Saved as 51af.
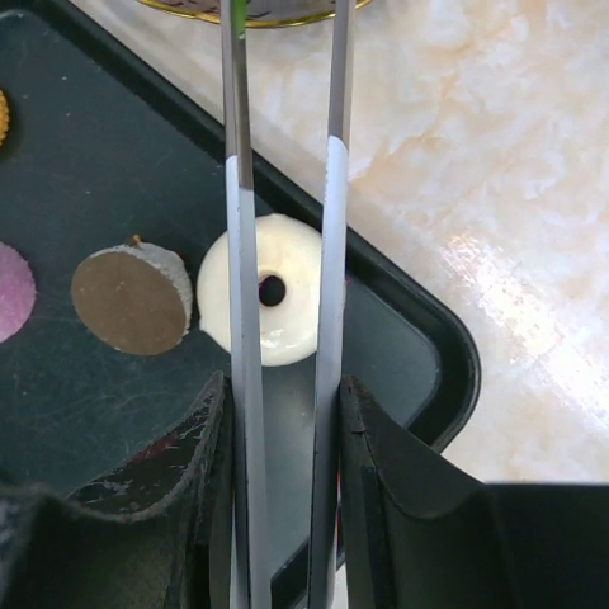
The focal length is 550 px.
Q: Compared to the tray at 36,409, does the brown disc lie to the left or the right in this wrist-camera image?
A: Right.
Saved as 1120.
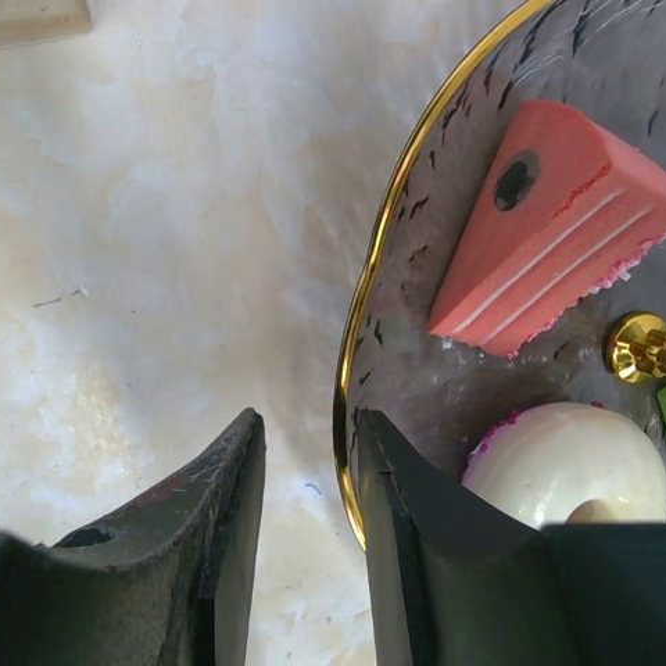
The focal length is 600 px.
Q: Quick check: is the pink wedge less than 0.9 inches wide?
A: No.
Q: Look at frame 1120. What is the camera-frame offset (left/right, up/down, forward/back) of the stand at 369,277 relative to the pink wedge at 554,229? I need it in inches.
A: Left 1.8 inches, down 0.4 inches and forward 0.9 inches.
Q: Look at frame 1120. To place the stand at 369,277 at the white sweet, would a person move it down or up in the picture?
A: Down.
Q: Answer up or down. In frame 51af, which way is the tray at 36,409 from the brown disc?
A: Down.
